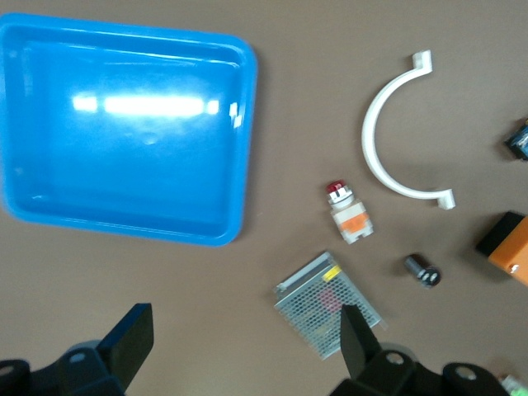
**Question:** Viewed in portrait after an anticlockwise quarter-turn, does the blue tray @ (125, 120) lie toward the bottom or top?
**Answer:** bottom

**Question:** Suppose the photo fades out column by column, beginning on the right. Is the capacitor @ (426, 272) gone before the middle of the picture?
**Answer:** yes

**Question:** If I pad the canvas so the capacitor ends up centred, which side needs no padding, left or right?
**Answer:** left

